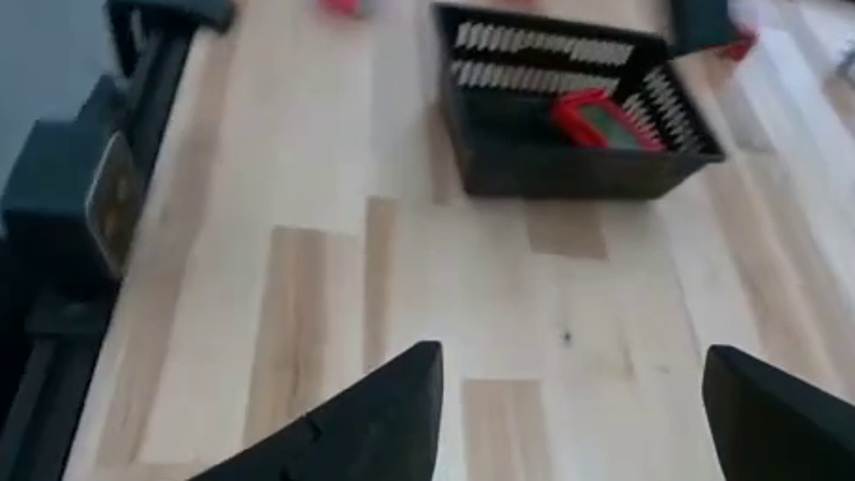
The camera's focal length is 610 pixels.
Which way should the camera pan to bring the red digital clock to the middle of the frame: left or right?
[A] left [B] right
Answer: [B]
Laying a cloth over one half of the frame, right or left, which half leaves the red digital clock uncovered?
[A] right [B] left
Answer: [B]
